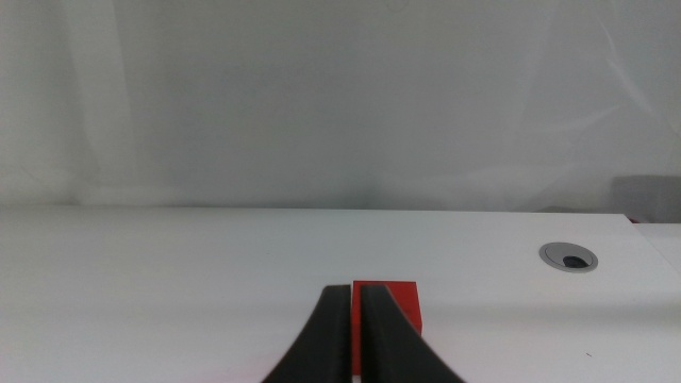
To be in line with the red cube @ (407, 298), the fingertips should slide 1.6 inches right.
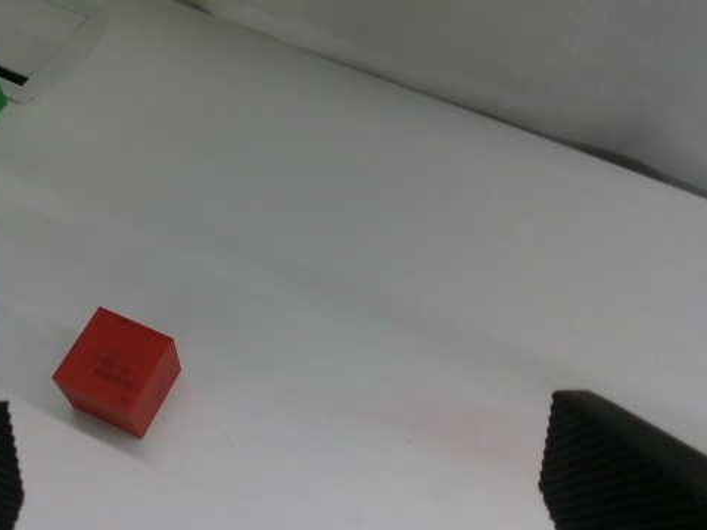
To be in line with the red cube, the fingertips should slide 3.5 inches left.
